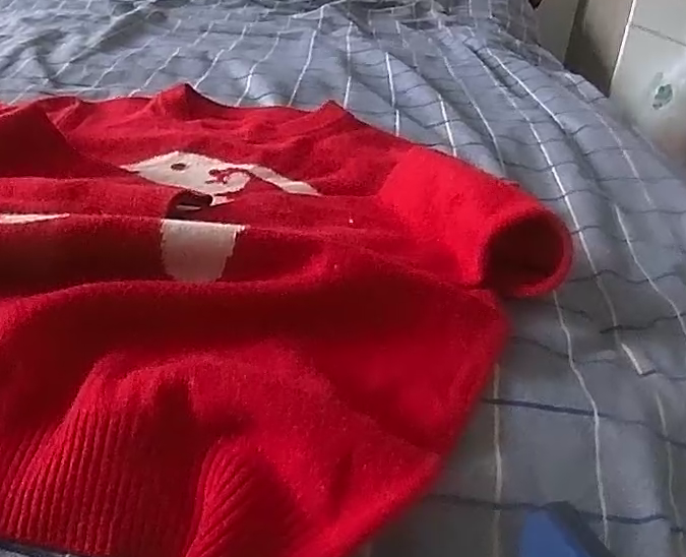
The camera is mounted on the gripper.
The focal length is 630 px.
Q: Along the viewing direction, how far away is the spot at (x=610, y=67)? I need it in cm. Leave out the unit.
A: 161.9
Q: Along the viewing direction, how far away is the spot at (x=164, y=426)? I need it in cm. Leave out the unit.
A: 20.1
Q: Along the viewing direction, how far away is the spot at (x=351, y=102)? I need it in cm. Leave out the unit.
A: 57.8
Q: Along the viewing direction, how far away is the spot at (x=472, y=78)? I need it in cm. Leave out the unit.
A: 76.8
